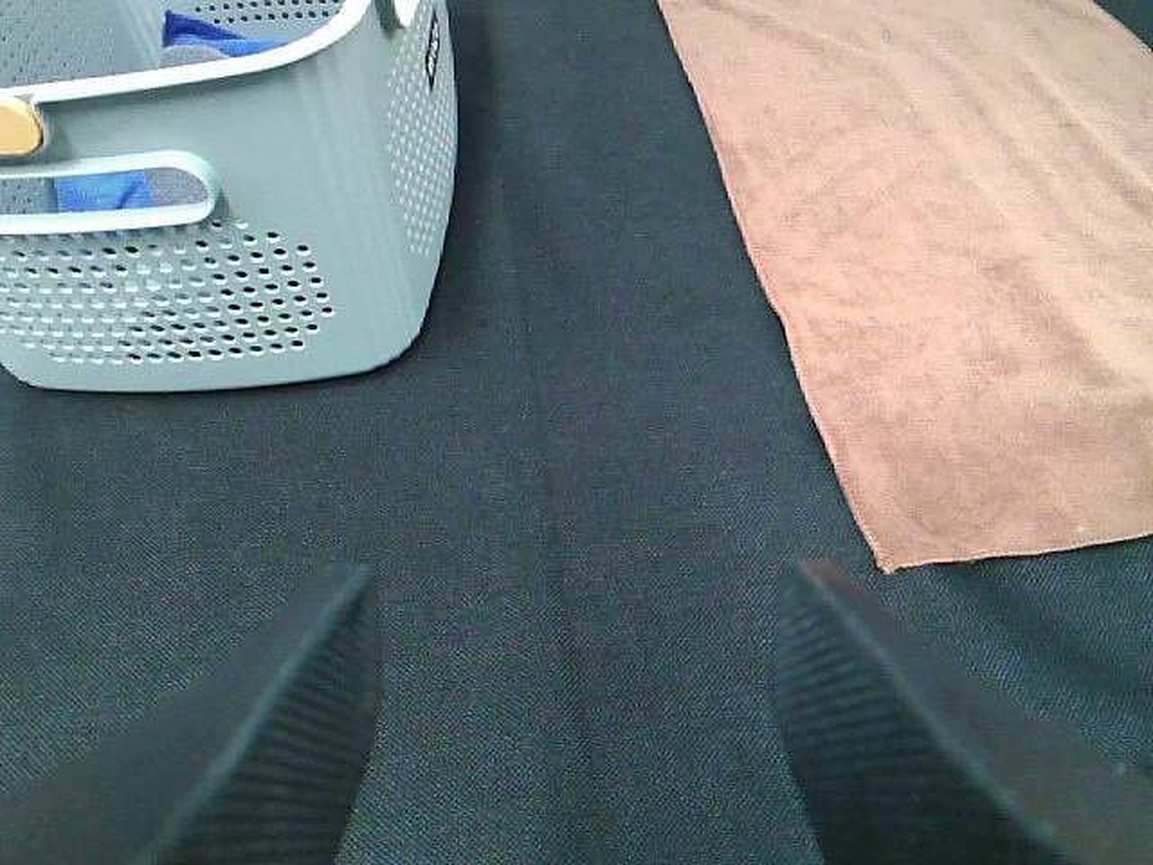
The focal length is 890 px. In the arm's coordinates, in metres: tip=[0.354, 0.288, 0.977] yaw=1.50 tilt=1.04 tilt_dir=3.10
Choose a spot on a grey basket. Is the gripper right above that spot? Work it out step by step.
Grey basket: at (236, 236)
Where the gripper would land: below the picture
Gap right in the picture: about -0.143 m
Gap up in the picture: about 0.234 m
Picture right, in the arm's axes = (cos(yaw), sin(yaw)) = (cos(1.50), sin(1.50)) = (0.071, 0.997)
Picture up, in the arm's axes = (-sin(yaw), cos(yaw)) = (-0.997, 0.071)
Move = gap right * picture right + gap up * picture up = -0.143 * (0.071, 0.997) + 0.234 * (-0.997, 0.071) = (-0.243, -0.126) m
Target = tip + move = (0.354, 0.288) + (-0.243, -0.126) = (0.111, 0.162) m
Length of the move = sqrt((-0.243)^2 + (-0.126)^2) = 0.274 m
Lined up (within 0.02 m)? 0.274 >= 0.02, so no
